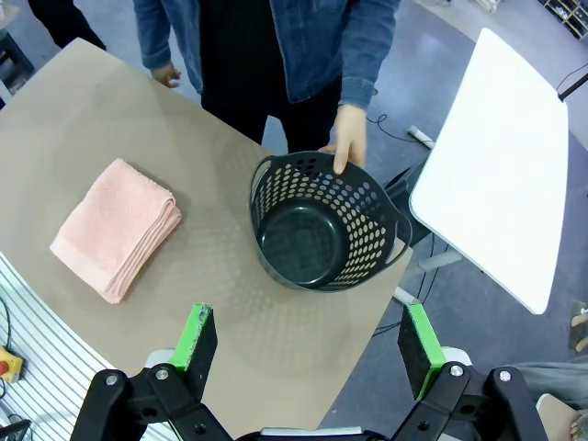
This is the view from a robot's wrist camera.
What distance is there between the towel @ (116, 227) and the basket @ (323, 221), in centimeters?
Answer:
44.8
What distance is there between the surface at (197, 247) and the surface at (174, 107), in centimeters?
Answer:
37.2
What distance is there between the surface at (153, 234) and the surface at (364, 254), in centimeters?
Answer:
42.0
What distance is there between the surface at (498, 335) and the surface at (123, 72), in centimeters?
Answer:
226.7
